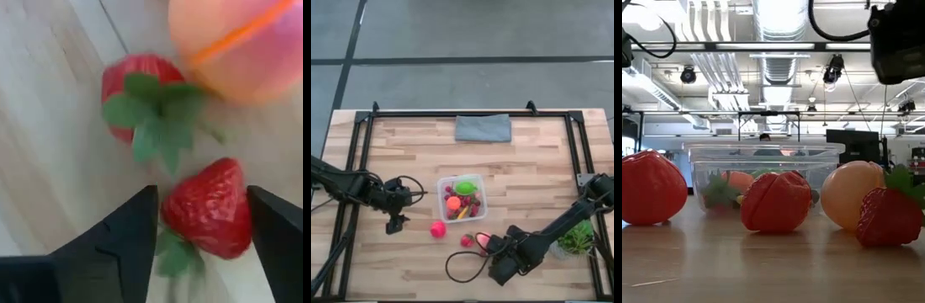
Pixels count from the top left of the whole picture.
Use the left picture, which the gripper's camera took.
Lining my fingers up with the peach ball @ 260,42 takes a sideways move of 0.010m to the right.
